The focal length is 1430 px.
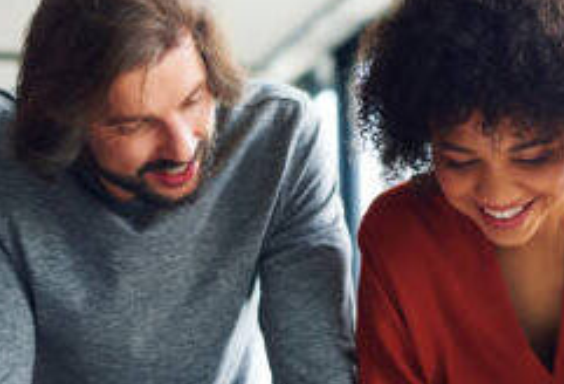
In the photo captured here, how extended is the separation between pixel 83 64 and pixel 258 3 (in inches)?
212

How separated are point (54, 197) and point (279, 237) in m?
0.28

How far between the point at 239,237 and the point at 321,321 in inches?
5.7

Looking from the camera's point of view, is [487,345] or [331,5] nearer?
[487,345]

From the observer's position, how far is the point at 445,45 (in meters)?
1.64

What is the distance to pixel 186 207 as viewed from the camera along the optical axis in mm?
1738

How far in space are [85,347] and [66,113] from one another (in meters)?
0.29

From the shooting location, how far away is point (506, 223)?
5.40 feet

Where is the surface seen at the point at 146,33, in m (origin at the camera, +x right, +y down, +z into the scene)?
(-0.15, -0.18, 1.62)

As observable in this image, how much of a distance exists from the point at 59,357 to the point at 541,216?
60 cm

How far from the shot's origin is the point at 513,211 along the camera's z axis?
1642mm

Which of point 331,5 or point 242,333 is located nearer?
point 242,333

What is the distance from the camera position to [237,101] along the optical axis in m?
1.76

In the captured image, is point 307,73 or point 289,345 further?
point 307,73

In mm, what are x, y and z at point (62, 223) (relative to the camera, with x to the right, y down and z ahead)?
(-265, 38, 1718)

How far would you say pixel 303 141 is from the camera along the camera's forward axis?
1.79 m

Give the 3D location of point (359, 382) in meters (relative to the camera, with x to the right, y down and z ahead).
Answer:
(0.09, 0.22, 1.67)

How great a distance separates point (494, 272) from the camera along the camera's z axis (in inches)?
66.7

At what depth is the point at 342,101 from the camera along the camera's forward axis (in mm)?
7256

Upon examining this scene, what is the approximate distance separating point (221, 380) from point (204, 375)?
0.13 feet

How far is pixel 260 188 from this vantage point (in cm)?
175
